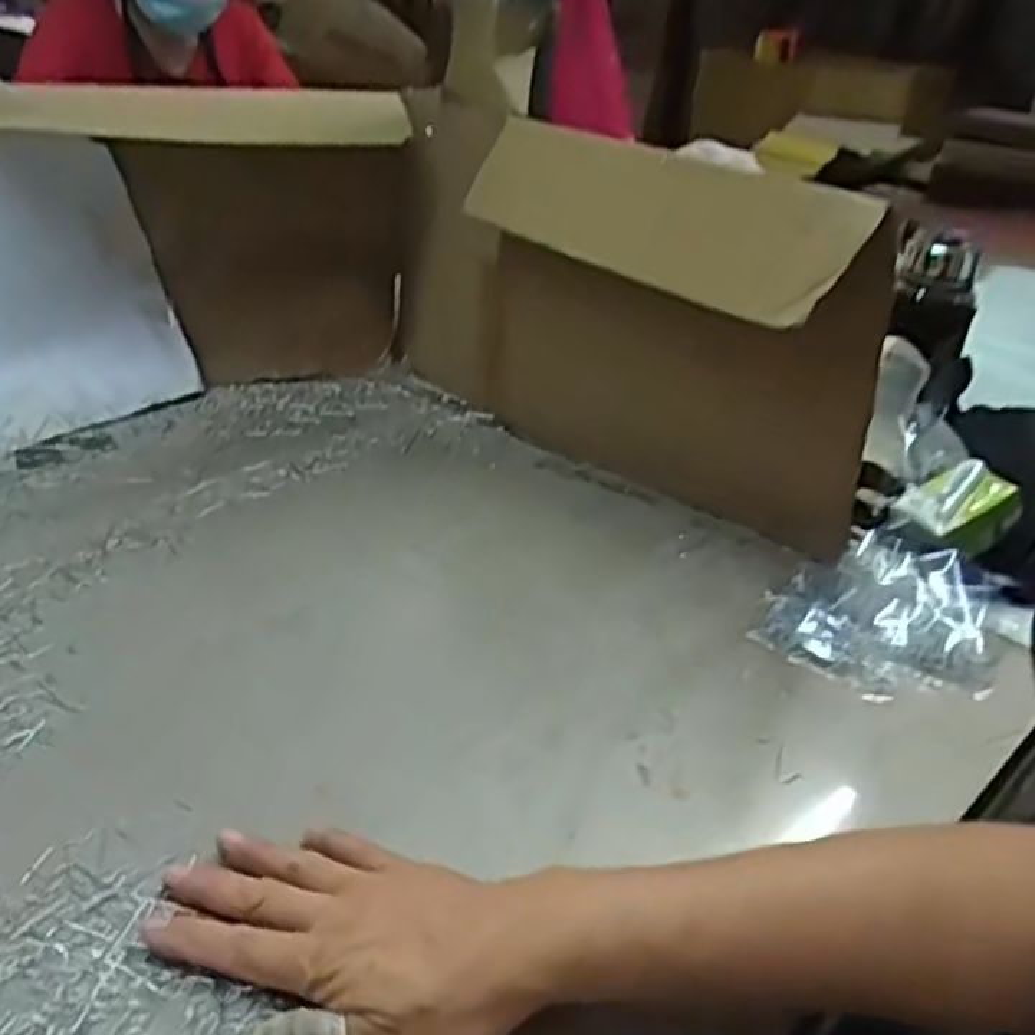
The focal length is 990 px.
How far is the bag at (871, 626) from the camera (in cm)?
63.4
